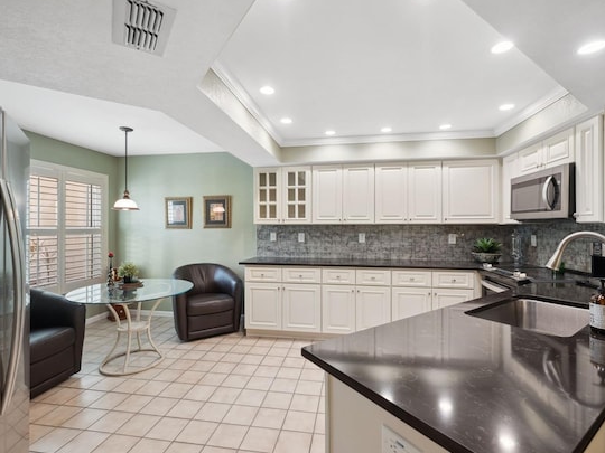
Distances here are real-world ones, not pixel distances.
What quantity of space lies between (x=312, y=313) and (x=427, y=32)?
3097 millimetres

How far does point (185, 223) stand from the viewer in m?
4.96

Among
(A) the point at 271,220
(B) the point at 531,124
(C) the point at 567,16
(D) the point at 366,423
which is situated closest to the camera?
(D) the point at 366,423

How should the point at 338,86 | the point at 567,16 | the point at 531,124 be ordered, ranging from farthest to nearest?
the point at 531,124 > the point at 338,86 > the point at 567,16

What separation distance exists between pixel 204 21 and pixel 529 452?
170 centimetres

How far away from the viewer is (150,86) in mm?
1894

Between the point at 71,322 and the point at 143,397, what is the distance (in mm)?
1042

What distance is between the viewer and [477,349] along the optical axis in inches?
45.6

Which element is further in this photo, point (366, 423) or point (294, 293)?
point (294, 293)

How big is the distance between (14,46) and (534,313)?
308 cm

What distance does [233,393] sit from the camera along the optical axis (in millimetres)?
2675

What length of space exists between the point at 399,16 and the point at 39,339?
3449 millimetres

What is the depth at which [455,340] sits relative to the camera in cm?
126

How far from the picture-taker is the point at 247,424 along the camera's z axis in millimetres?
2248

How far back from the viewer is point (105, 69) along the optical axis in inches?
66.2

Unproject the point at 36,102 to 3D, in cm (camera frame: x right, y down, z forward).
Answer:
(-243, -114, 293)

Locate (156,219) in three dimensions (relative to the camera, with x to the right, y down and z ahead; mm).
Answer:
(-2310, -107, 5067)

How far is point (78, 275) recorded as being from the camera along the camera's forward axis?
446cm

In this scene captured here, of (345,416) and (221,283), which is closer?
(345,416)

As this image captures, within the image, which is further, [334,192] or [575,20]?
[334,192]

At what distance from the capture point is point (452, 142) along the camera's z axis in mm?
3765

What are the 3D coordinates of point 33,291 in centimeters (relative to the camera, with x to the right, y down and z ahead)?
(-252, 61, 300)

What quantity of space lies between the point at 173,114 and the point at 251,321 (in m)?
2.68
